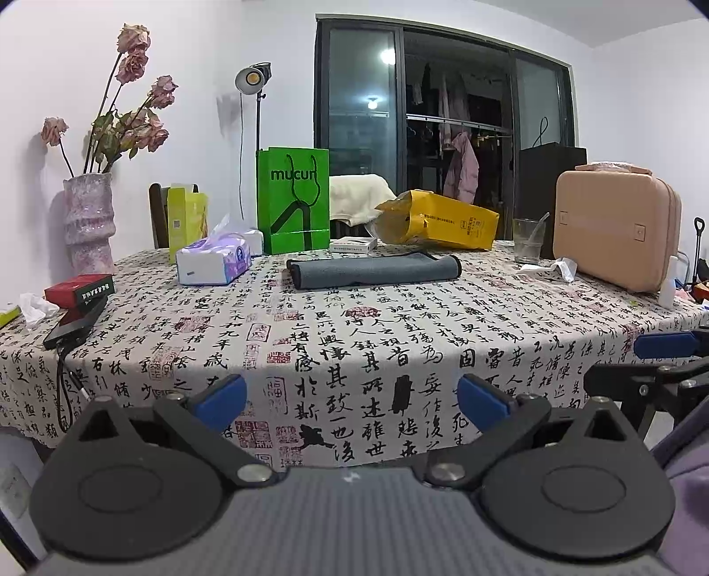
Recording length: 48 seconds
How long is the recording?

The recording is 48 seconds long.

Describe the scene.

A large cloth-covered table stands in a white-walled room, holding bags, a vase of flowers, a tissue pack, a rolled grey mat and a pinkish case. Behind it, a dark-framed window or sliding door shows clothes hanging. Black gripper parts with blue pads are in the foreground.

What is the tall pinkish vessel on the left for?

It is a vase, normally used for holding flowers.

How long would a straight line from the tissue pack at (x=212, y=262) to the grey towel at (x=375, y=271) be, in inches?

Roughly 10.6 inches.

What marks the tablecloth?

Black calligraphy and red seal-like stamps

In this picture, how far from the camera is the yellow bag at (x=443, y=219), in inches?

Roughly 31.0 inches.

